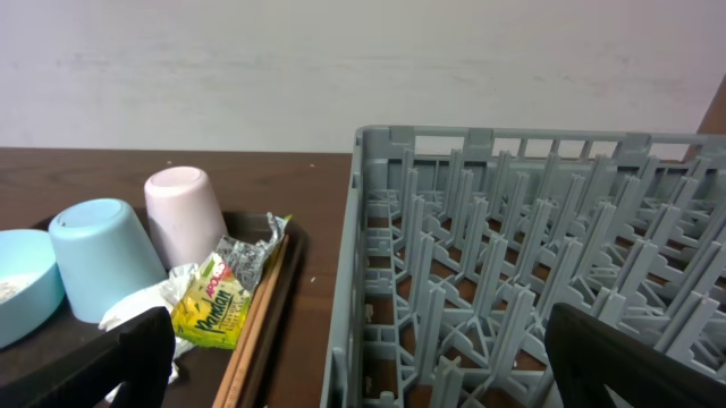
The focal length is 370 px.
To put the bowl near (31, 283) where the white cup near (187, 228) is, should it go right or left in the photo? right
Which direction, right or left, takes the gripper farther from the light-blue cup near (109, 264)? right
